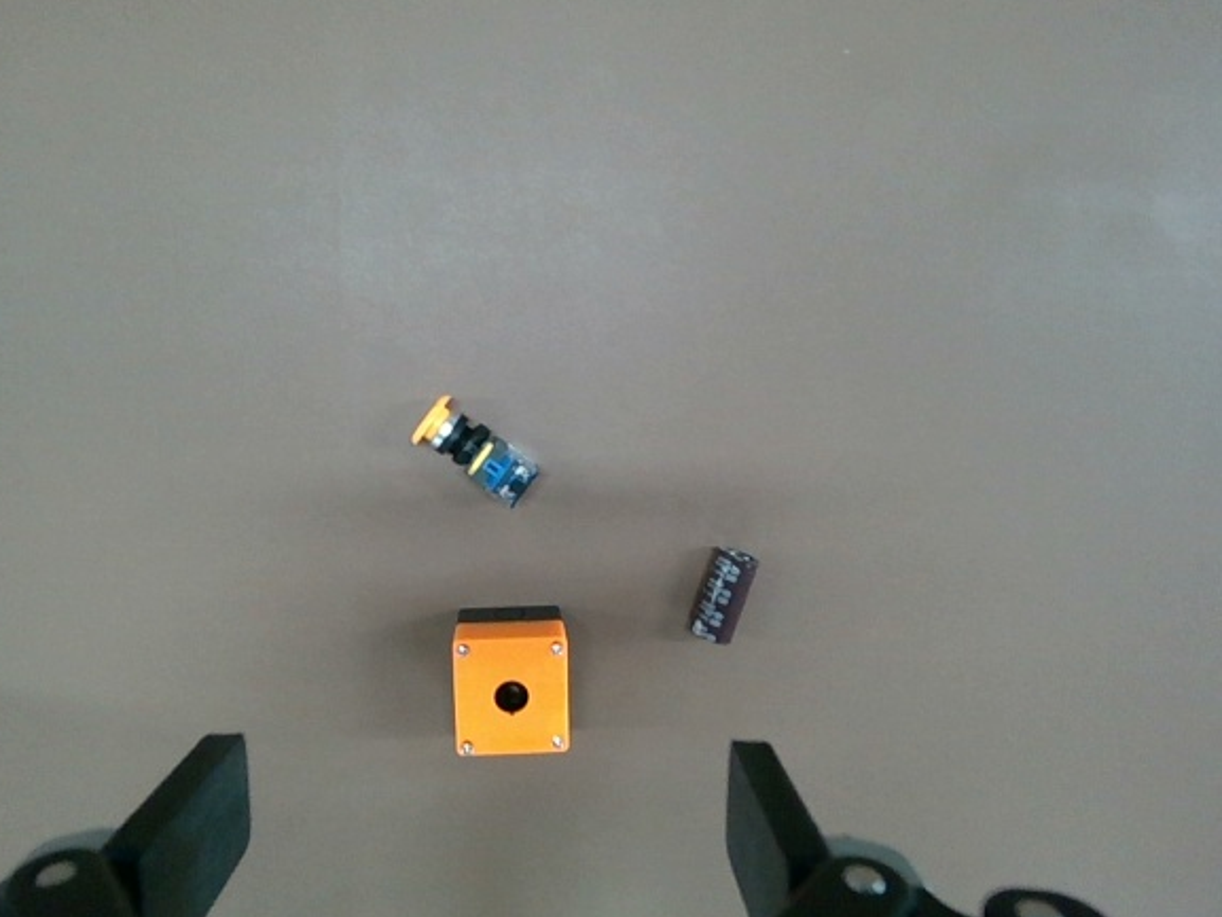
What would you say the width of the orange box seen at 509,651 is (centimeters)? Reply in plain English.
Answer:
The width of the orange box seen at 509,651 is 7.1 centimeters.
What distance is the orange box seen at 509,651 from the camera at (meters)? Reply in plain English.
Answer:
The z-distance from the camera to the orange box seen at 509,651 is 0.514 meters.
